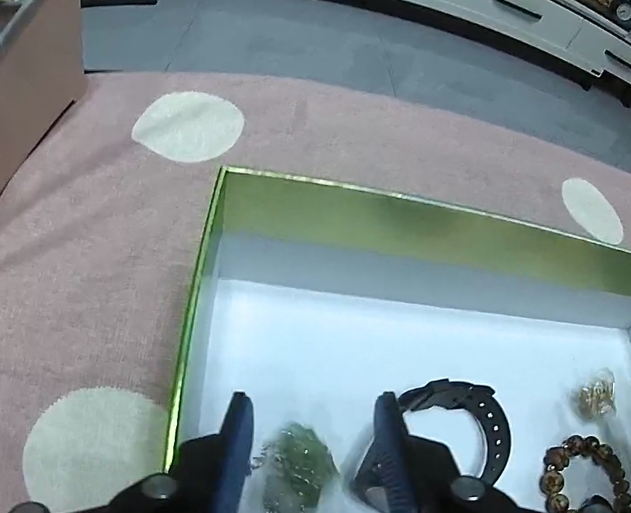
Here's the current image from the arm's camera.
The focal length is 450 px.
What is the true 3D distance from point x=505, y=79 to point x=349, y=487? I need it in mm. about 1639 mm
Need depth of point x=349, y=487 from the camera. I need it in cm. about 16 cm
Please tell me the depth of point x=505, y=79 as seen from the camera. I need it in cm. about 145 cm
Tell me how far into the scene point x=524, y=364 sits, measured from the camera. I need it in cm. about 22 cm
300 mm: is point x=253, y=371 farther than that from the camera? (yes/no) no
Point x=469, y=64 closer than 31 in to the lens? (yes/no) no
